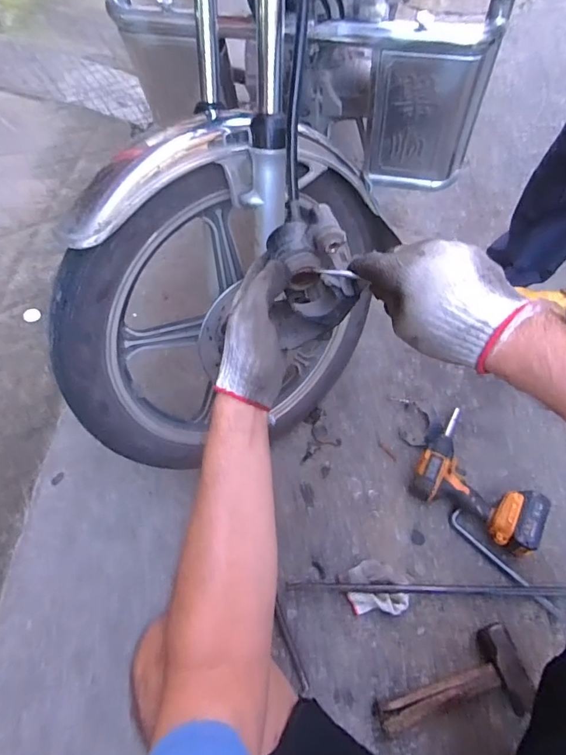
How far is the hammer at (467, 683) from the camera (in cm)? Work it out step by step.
Edge pixels: (381, 728), (523, 663)
Real span across the line of sight ≈ 26.2 cm
Span in the image = √((523 − 381)² + (728 − 663)²) = 156 px
Focal length ≈ 450 px
Distance = focal length × real span / span in the image = 450 × 26.2 / 156 = 75.6 cm
